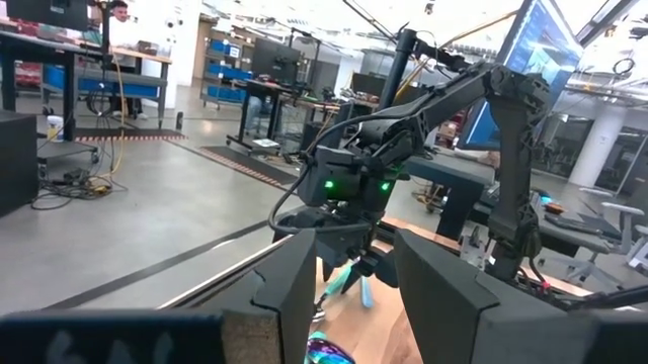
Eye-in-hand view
Operator: How far back from the lens is the surface at 292,149? A rough figure will do.
Robot: roughly 4.3 m
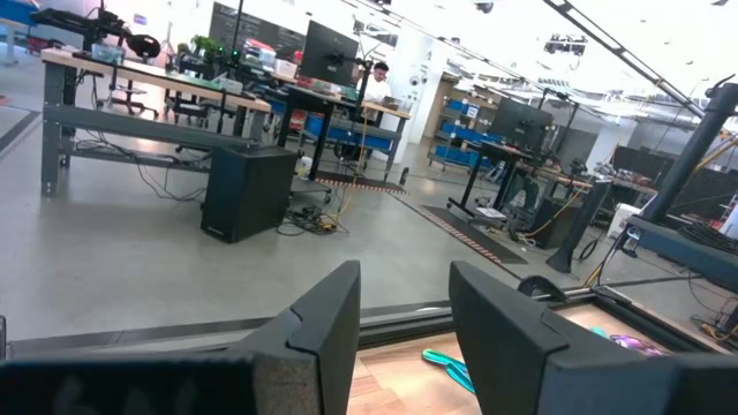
Operator: How far back from the lens is the teal handle located at 449,369? A rough figure will do.
Robot: roughly 0.4 m
